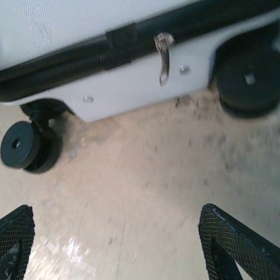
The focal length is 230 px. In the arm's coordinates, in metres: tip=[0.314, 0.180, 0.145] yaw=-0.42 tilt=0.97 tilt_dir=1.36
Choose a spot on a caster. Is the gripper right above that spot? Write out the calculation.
Caster: pixel (23, 146)
Spot straight below the gripper: (161, 234)
Error right in the picture ≈ -0.139 m
Error up in the picture ≈ 0.091 m
Picture right, in the arm's axes = (cos(yaw), sin(yaw)) = (cos(-0.42), sin(-0.42)) = (0.913, -0.408)
Picture up, in the arm's axes = (-sin(yaw), cos(yaw)) = (0.408, 0.913)
Move = error right · picture right + error up · picture up = -0.139 · (0.913, -0.408) + 0.091 · (0.408, 0.913) = (-0.090, 0.140) m
New position = tip + move = (0.314, 0.180) + (-0.090, 0.140) = (0.224, 0.320) m
Length of the move = √((-0.090)² + 0.140²) = 0.166 m
Lined up (within 0.02 m)? 0.166 ≥ 0.02, so no
